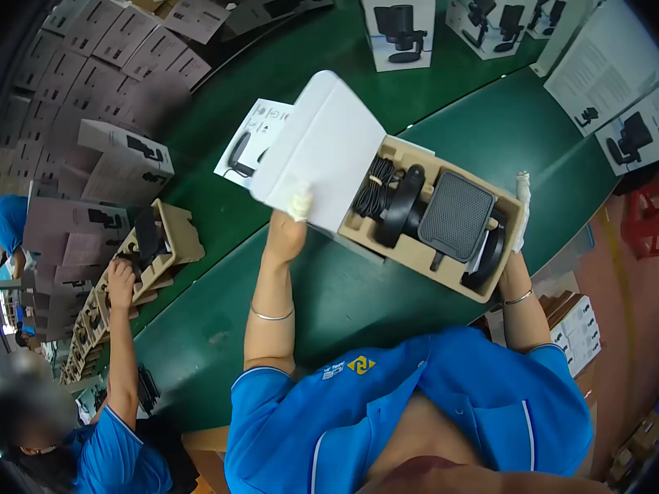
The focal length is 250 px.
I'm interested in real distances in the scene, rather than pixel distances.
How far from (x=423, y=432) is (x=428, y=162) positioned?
0.987 feet

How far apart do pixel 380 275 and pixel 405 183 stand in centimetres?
15.9

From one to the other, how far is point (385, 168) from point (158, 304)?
63.4 centimetres

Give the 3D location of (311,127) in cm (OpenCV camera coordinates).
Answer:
(-1.7, -11.3, 22.0)

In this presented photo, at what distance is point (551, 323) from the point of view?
69.6 centimetres

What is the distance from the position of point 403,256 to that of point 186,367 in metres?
0.588

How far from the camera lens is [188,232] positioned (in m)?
0.486

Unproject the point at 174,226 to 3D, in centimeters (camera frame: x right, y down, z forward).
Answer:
(-31.2, -4.2, 44.1)

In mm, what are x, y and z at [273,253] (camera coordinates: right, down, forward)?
(-66, 7, 297)

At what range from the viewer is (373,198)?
12.74 inches

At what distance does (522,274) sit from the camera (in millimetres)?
297

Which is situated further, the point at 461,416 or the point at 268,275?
the point at 268,275

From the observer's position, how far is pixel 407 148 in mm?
298

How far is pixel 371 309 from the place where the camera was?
0.409 m

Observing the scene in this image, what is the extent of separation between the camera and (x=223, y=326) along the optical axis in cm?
49.9

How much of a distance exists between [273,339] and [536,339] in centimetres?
42.7

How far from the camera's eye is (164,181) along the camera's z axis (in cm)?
54.0

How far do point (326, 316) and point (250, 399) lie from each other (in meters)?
0.207

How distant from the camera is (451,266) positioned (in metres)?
0.285
